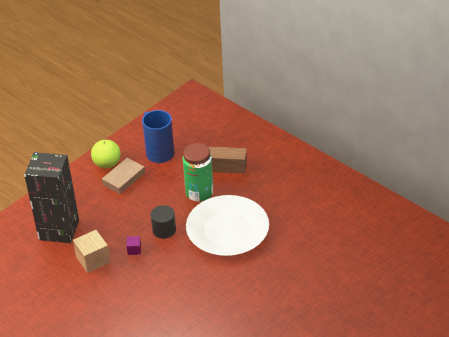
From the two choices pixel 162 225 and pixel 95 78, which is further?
pixel 95 78

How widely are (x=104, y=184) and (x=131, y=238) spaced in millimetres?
207

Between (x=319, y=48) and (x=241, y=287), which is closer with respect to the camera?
(x=241, y=287)

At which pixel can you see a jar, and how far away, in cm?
[198,172], 239.2 cm

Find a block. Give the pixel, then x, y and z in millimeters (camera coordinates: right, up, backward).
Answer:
[229,159], at (10, 20, -2497)

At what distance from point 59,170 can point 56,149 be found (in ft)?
5.483

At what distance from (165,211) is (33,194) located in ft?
0.939

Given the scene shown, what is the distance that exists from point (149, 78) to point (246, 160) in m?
1.712

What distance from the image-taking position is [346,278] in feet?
7.484

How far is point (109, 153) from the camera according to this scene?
98.84 inches

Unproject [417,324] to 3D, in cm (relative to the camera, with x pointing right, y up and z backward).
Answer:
(38.6, -31.2, -218.7)

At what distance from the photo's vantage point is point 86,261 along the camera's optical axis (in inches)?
90.30

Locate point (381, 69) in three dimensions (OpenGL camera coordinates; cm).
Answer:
(35.4, 22.4, -246.4)

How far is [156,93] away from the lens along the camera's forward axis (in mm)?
4117

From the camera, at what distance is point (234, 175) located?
2.518m

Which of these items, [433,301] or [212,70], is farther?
[212,70]

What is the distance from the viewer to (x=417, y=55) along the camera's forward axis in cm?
236.0

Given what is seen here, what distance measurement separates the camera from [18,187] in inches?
148.56

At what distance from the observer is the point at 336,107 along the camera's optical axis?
8.690ft
